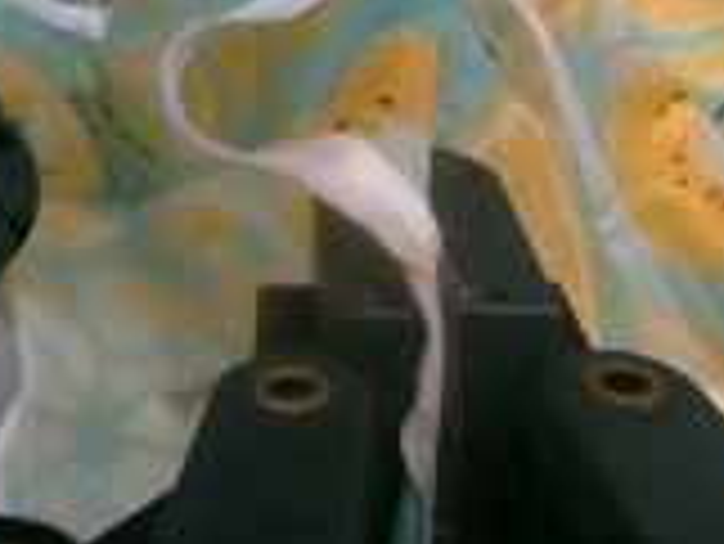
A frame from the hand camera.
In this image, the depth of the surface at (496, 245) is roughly 90 millimeters.
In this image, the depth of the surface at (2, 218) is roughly 111 millimeters.
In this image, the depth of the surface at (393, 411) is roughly 84 millimeters.
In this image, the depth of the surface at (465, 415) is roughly 80 millimeters.
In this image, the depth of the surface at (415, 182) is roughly 101 millimeters.
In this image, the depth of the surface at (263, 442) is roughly 66 millimeters.
